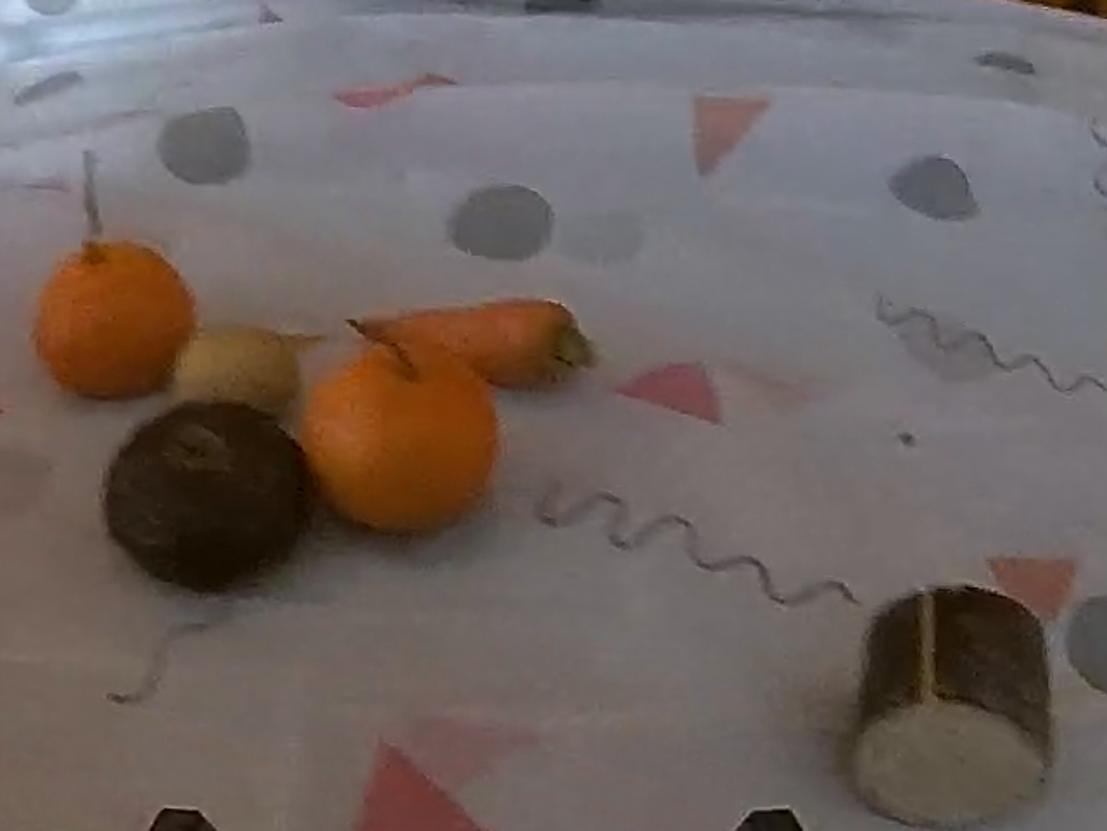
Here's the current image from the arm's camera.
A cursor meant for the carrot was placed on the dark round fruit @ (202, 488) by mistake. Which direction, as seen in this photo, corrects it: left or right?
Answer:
right
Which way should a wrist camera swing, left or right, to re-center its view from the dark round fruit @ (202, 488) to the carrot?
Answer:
right
